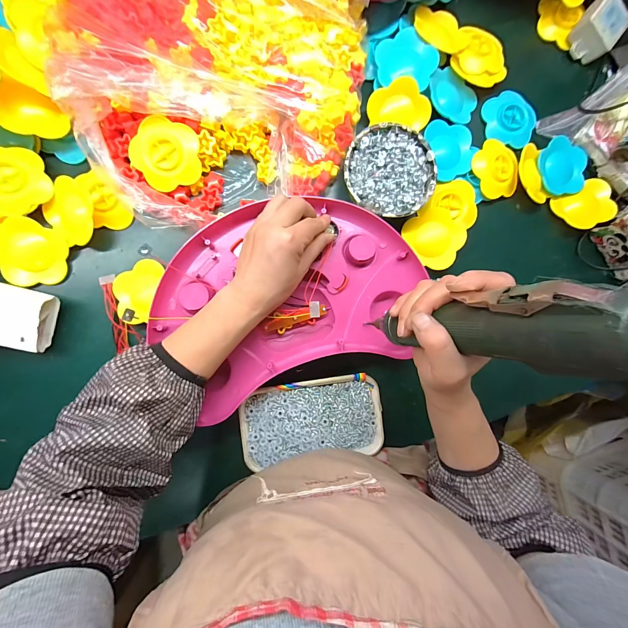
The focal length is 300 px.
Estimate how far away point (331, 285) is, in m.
0.345
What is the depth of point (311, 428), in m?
0.378
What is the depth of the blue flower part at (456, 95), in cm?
41.0
